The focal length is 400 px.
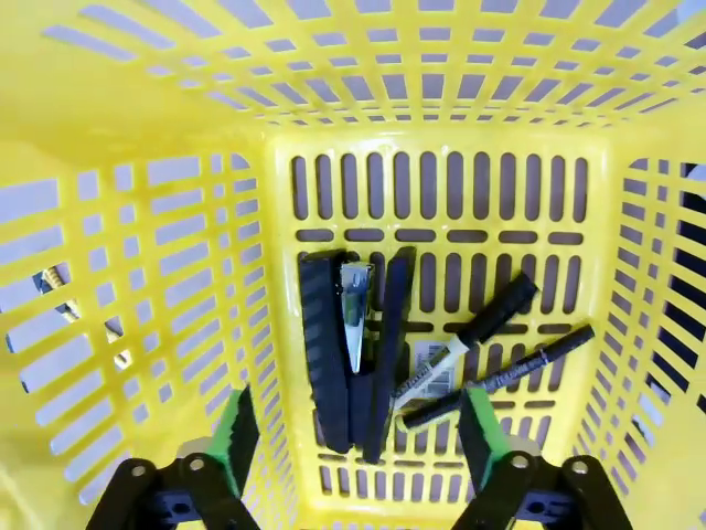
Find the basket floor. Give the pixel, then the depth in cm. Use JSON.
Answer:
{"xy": [441, 198], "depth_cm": 20.3}

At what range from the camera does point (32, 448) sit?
8.1 centimetres

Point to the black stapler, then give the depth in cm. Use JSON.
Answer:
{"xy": [348, 347], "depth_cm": 20.8}

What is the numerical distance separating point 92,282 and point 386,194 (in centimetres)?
14.7

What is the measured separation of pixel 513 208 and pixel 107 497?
211 mm

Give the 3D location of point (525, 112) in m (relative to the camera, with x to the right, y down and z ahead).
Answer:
(0.072, -0.067, 0.147)

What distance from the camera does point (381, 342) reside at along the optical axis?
0.669 ft

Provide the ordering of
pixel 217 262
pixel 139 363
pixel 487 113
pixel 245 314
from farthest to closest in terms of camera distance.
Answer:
pixel 245 314 > pixel 217 262 > pixel 487 113 > pixel 139 363

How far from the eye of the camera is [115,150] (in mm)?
111

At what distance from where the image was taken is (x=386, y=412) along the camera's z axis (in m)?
0.22

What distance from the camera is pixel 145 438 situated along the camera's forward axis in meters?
0.13

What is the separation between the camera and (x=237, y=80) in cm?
10.9

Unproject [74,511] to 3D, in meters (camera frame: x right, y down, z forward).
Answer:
(-0.092, 0.078, 0.091)

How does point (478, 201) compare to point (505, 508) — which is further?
point (478, 201)

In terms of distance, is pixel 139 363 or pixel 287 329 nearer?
pixel 139 363

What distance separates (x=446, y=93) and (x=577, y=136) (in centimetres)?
9.4

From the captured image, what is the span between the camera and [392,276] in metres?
0.20

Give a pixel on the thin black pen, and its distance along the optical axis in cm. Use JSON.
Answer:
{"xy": [501, 374], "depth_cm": 21.9}

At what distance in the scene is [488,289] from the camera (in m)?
0.21

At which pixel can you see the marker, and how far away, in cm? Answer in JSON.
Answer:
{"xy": [469, 338], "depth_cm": 21.5}

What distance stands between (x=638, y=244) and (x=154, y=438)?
23.1cm
